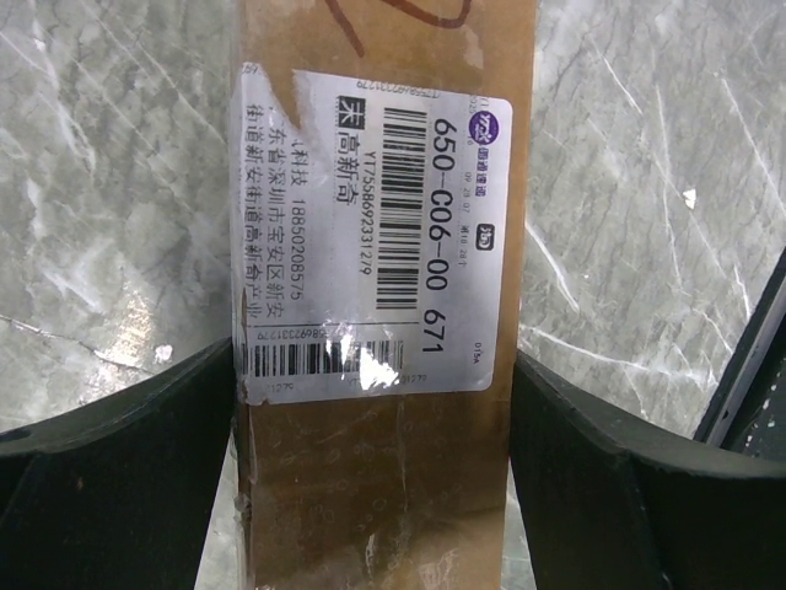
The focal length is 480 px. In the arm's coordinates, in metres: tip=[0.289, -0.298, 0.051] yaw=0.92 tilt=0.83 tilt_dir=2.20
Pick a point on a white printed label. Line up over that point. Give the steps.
White printed label: pixel (372, 208)
Spot straight below the gripper: (372, 355)
Error right in the picture: about -0.009 m
Error up in the picture: about 0.043 m
Picture right, in the arm's axes = (cos(yaw), sin(yaw)) = (cos(0.92), sin(0.92)) = (0.606, 0.796)
Picture up, in the arm's axes = (-sin(yaw), cos(yaw)) = (-0.796, 0.606)
Move = error right * picture right + error up * picture up = -0.009 * (0.606, 0.796) + 0.043 * (-0.796, 0.606) = (-0.040, 0.019) m
Goal = tip + move = (0.289, -0.298) + (-0.040, 0.019) = (0.249, -0.279) m
Distance to move = sqrt((-0.040)^2 + 0.019^2) = 0.044 m
Lined up already (within 0.02 m)? 0.044 >= 0.02, so no
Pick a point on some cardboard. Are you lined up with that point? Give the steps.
Cardboard: pixel (377, 492)
Spot straight below the gripper: (372, 355)
Error right in the picture: about -0.006 m
Error up in the picture: about -0.028 m
Picture right, in the arm's axes = (cos(yaw), sin(yaw)) = (cos(0.92), sin(0.92)) = (0.606, 0.796)
Picture up, in the arm's axes = (-sin(yaw), cos(yaw)) = (-0.796, 0.606)
Move = error right * picture right + error up * picture up = -0.006 * (0.606, 0.796) + (-0.028) * (-0.796, 0.606) = (0.019, -0.022) m
Goal = tip + move = (0.289, -0.298) + (0.019, -0.022) = (0.308, -0.320) m
Distance to move = sqrt(0.019^2 + (-0.022)^2) = 0.029 m
Lined up (within 0.02 m)? 0.029 >= 0.02, so no
